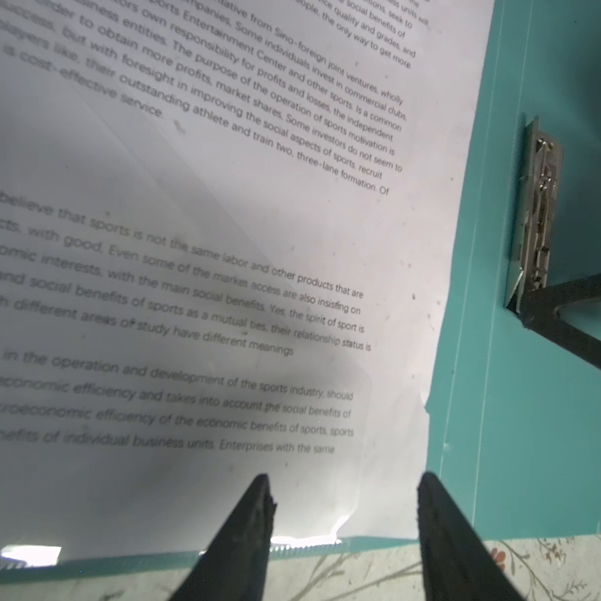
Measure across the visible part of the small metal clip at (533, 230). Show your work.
Physical size ~ 8.2 cm
Opposite edges: (526, 290), (545, 132)
Apparent size = sqrt((545 - 526)**2 + (290 - 132)**2) = 159 px
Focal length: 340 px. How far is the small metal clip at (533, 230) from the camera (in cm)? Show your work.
Distance from the camera = focal length * physical size / apparent size = 340 * 8.2 / 159 = 17.5 cm
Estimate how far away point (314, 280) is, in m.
0.126
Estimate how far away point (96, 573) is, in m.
0.096
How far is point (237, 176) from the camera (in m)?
0.115
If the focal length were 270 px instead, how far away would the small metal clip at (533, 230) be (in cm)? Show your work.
Distance from the camera = focal length * physical size / apparent size = 270 * 8.2 / 159 = 13.9 cm
